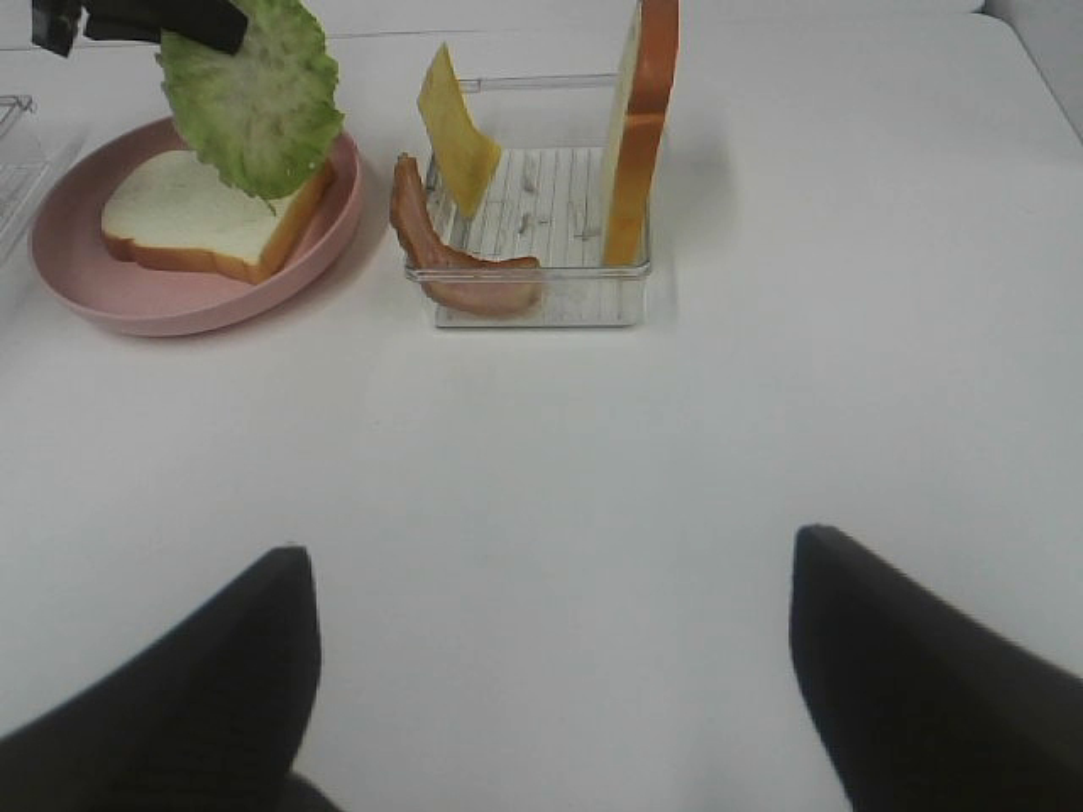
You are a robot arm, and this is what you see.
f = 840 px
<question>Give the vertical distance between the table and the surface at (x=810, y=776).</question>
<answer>It's 0 cm up.</answer>
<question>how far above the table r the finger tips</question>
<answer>The drop is 24 cm.</answer>
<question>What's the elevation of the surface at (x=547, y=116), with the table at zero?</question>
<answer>It's 2 cm up.</answer>
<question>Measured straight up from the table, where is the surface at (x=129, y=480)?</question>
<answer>Its height is 0 cm.</answer>
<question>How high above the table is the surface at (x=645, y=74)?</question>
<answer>It's 12 cm up.</answer>
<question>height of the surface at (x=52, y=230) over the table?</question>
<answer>Its height is 2 cm.</answer>
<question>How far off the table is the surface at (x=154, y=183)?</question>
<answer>It's 2 cm up.</answer>
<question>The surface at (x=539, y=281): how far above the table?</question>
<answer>Its height is 4 cm.</answer>
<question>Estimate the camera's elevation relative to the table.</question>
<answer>The camera is at 35 cm.</answer>
